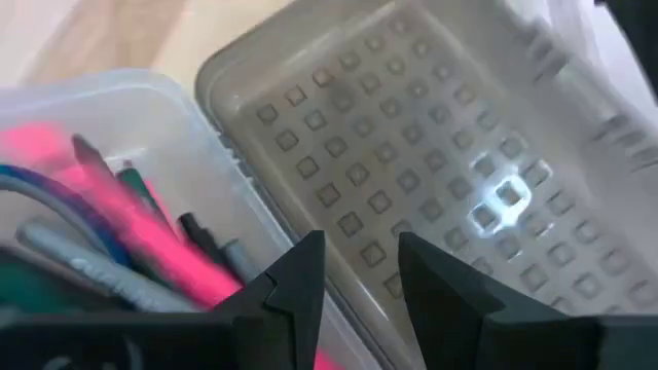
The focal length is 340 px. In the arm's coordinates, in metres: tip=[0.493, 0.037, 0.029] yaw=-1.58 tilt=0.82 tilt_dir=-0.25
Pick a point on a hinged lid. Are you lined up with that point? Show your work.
Hinged lid: at (433, 176)
Where the gripper would land if lowered vertically: (331, 268)
Offset right in the picture ≈ 0.056 m
Offset up in the picture ≈ 0.052 m
Picture right, in the arm's axes = (cos(yaw), sin(yaw)) = (cos(-1.58), sin(-1.58)) = (-0.009, -1.000)
Picture up, in the arm's axes = (-sin(yaw), cos(yaw)) = (1.000, -0.009)
Move = offset right × picture right + offset up × picture up = 0.056 × (-0.009, -1.000) + 0.052 × (1.000, -0.009) = (0.051, -0.056) m
New position = tip + move = (0.493, 0.037) + (0.051, -0.056) = (0.544, -0.019) m
Distance to move = √(0.051² + (-0.056)²) = 0.076 m
Lined up (within 0.02 m)? 0.076 ≥ 0.02, so no
